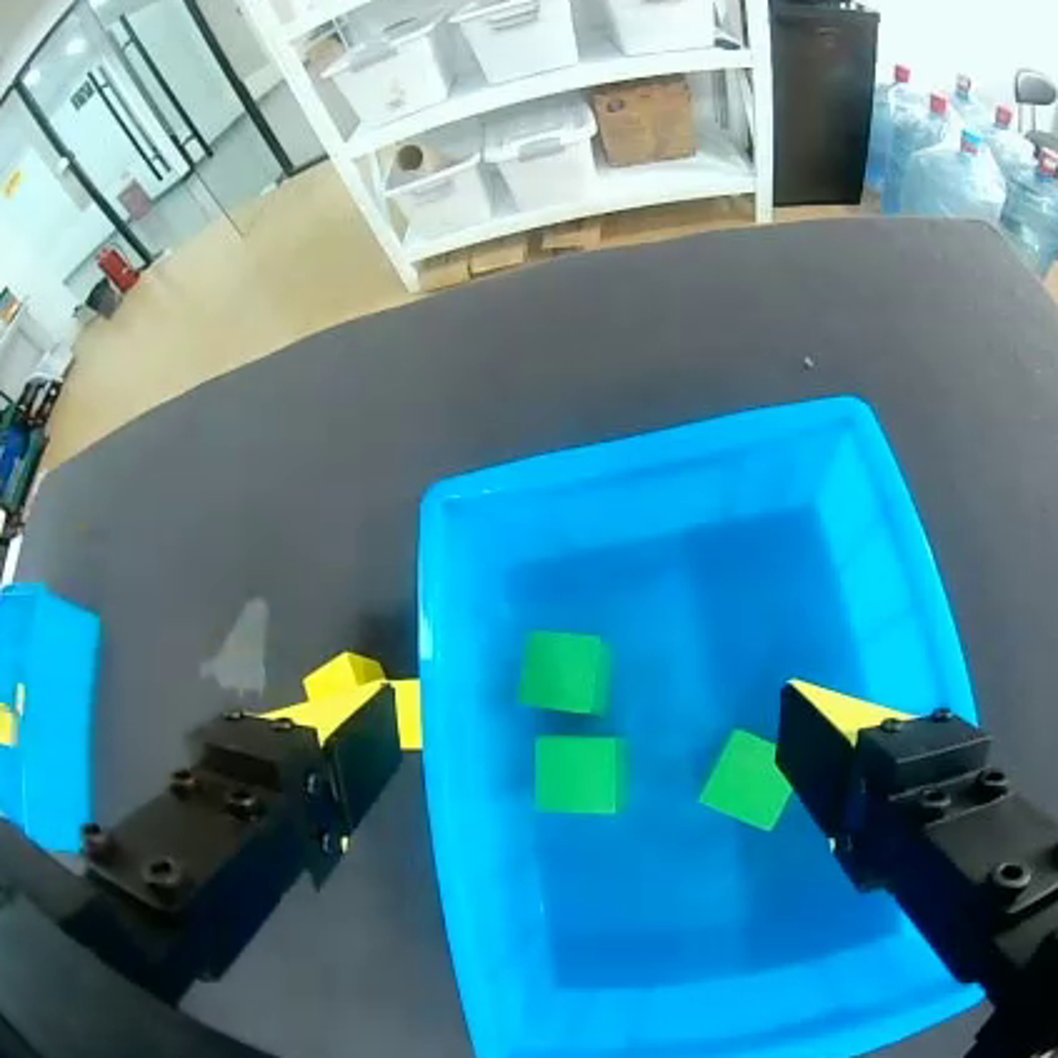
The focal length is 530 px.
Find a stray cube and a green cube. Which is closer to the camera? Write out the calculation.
Stray cube: pixel (566, 666), depth ≈ 19.1 cm
Green cube: pixel (749, 786), depth ≈ 15.8 cm
Comparison: 15.8 < 19.1
Answer: green cube
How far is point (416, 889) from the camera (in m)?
0.19
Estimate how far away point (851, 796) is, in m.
0.07
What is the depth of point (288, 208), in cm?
218.6
